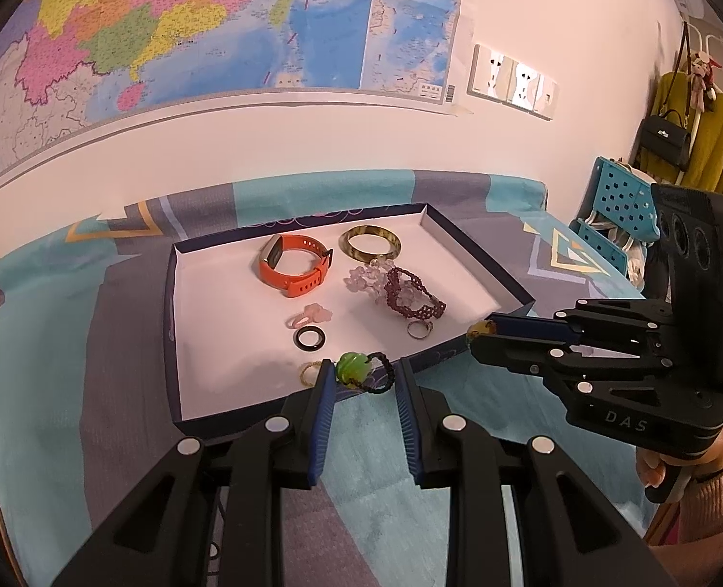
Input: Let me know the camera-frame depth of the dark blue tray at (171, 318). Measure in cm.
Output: roughly 19.0 centimeters
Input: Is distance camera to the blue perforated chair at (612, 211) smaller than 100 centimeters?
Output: yes
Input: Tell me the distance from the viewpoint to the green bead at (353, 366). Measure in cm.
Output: roughly 12.0 centimeters
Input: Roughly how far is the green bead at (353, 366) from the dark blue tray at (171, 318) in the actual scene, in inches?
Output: roughly 6.1 inches
